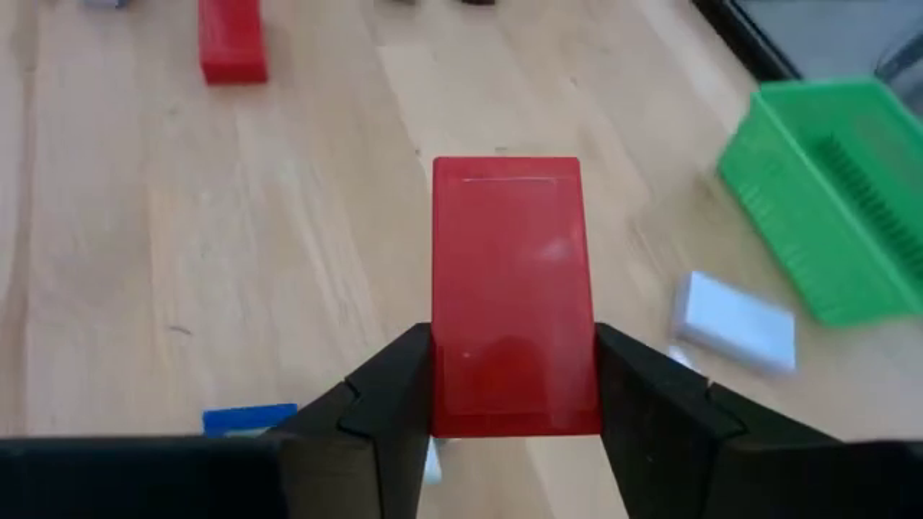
> How far does the red block at pixel (514, 369) lie from the point of view of this shot in metres?
Maybe 0.096 metres.
> How wide is the red block at pixel (514, 369) where the fingers would close on it in metres?
Looks like 0.034 metres.
> What is the maximum extent of the red block at pixel (514, 369) in metres?
I'd guess 0.060 metres.
